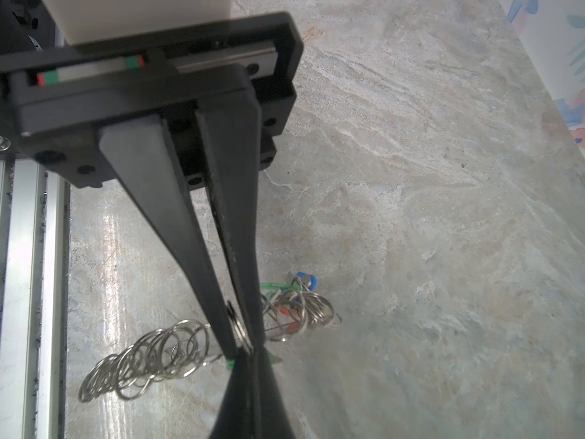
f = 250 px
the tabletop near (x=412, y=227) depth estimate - 32.3 cm
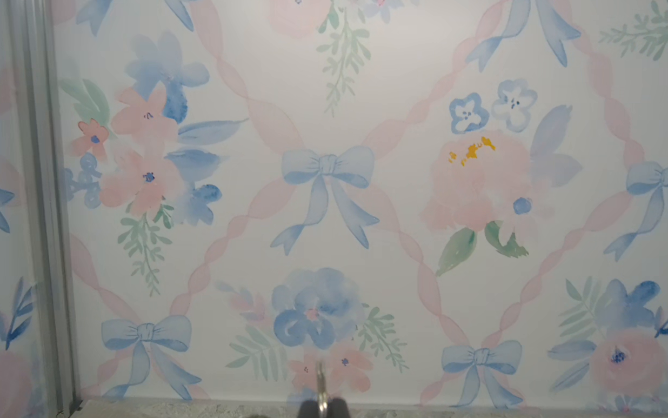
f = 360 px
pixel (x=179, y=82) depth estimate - 50.9 cm
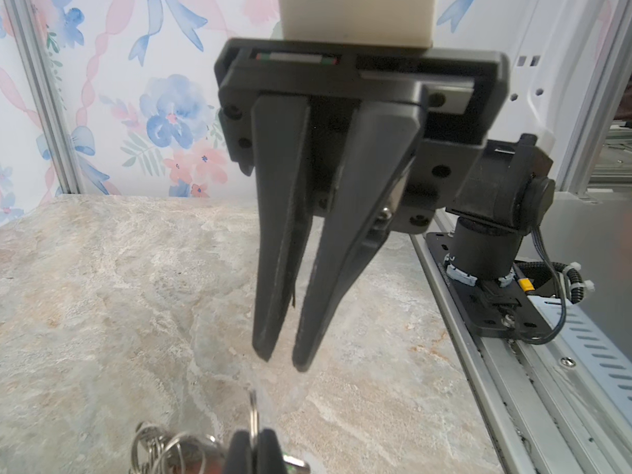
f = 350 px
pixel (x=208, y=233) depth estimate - 53.7 cm
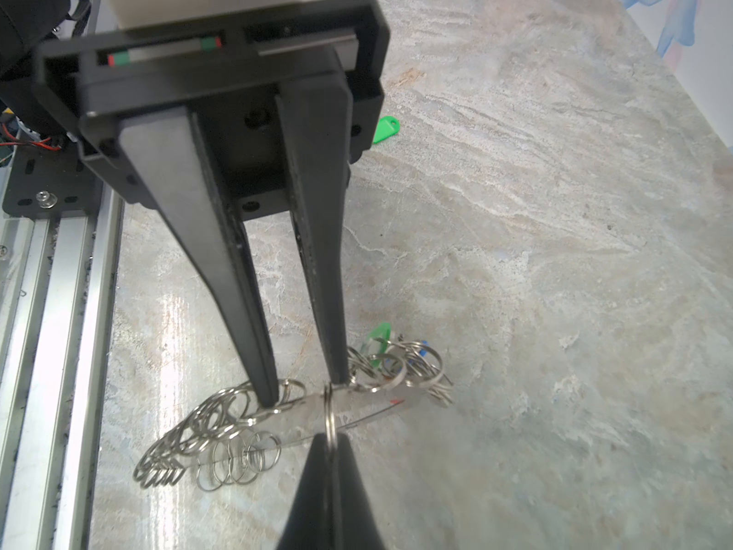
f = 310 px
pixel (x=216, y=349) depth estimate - 22.7 cm
